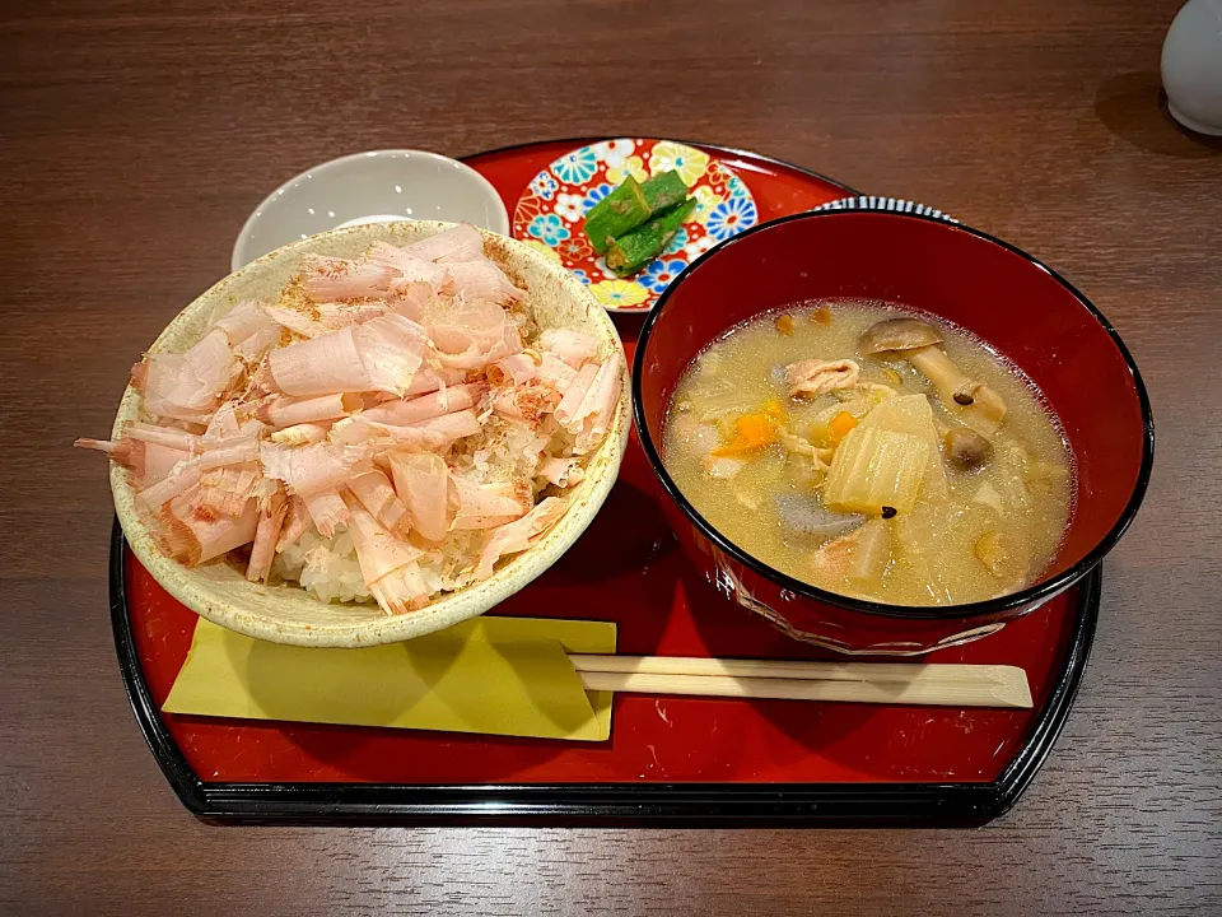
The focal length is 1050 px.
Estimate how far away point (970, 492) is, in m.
0.28
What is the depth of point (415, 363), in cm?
28.1
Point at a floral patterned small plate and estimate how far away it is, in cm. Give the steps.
Pixel: (595, 181)
Endpoints: (513, 222), (752, 201)
Apparent size = √((752 − 513)² + (222 − 201)²) = 240 px
Real size ≈ 9.5 cm
Distance = focal length × real size / apparent size = 1050 × 9.5 / 240 = 41.6 cm
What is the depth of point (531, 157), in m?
0.44
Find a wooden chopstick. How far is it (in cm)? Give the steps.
Pixel: (810, 680)
Endpoints: (573, 665), (1027, 688)
Apparent size = √((1027 − 573)² + (688 − 665)²) = 455 px
Real size ≈ 12.2 cm
Distance = focal length × real size / apparent size = 1050 × 12.2 / 455 = 28.2 cm
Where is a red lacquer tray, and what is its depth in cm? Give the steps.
Pixel: (646, 729)
Endpoints: (134, 706), (1081, 668)
Apparent size = √((1081 − 134)² + (706 − 668)²) = 948 px
Real size ≈ 25.0 cm
Distance = focal length × real size / apparent size = 1050 × 25.0 / 948 = 27.7 cm
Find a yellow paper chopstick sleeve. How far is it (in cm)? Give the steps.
Pixel: (410, 679)
Endpoints: (177, 679), (609, 694)
Apparent size = √((609 − 177)² + (694 − 679)²) = 432 px
Real size ≈ 11.6 cm
Distance = focal length × real size / apparent size = 1050 × 11.6 / 432 = 28.2 cm
